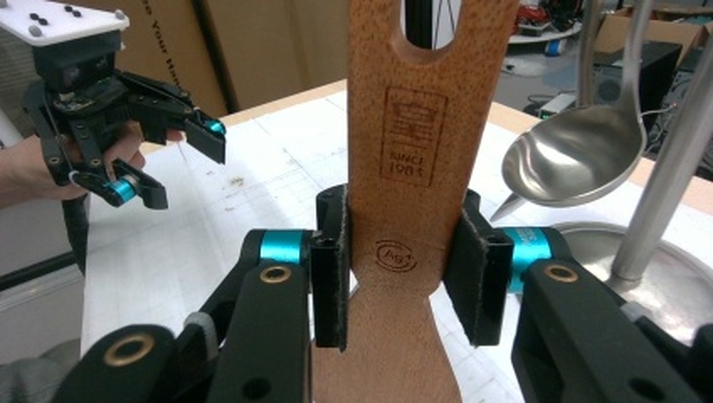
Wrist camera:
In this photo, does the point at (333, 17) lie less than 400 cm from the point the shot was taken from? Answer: yes
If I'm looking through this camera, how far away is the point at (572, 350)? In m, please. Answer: I'd estimate 0.053 m.
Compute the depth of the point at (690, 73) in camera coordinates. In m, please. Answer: Around 1.327 m.
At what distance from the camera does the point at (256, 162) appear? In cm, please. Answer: About 48.7 cm from the camera.
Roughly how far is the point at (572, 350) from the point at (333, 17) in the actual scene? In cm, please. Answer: 210.1 cm or so.
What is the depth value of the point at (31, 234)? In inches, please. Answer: It's 59.5 in away.
